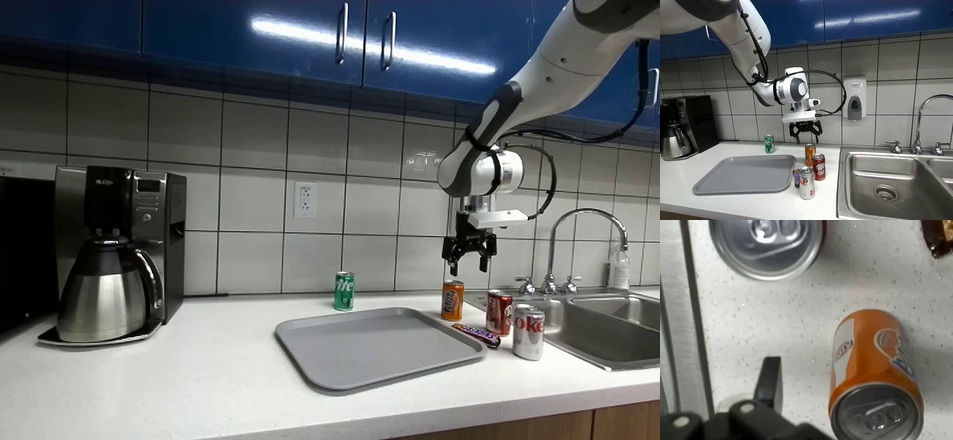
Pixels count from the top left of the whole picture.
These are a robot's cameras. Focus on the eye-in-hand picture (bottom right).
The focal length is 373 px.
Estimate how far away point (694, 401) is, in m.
0.35
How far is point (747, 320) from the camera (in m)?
0.31
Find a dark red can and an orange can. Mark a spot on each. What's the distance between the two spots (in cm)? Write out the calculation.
Dark red can: pixel (768, 221), depth ≈ 17.4 cm
Orange can: pixel (875, 351), depth ≈ 23.3 cm
Offset across the image ≈ 8.8 cm
Depth offset = 23.3 − 17.4 = 5.9 cm
Distance = √(offset across the image² + depth offset²) = √(8.8² + 5.9²) = 10.6 cm
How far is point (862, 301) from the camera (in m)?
0.30
